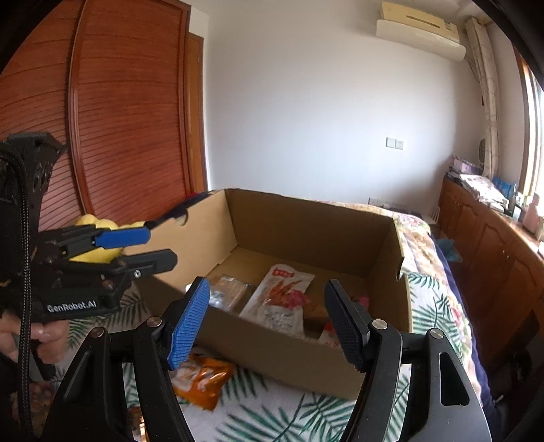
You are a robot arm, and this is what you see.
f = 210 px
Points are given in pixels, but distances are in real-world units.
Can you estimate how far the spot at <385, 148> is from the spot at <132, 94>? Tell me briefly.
The distance is about 193.0 cm.
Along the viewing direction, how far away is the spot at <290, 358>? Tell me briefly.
Its depth is about 14.3 cm.
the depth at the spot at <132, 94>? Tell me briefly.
It's 69.5 cm away.
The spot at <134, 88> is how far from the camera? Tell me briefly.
Its depth is about 68.9 cm.
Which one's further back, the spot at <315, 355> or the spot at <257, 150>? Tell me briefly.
I think the spot at <257, 150>.
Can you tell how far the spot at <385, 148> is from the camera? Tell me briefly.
That's 163.6 cm.
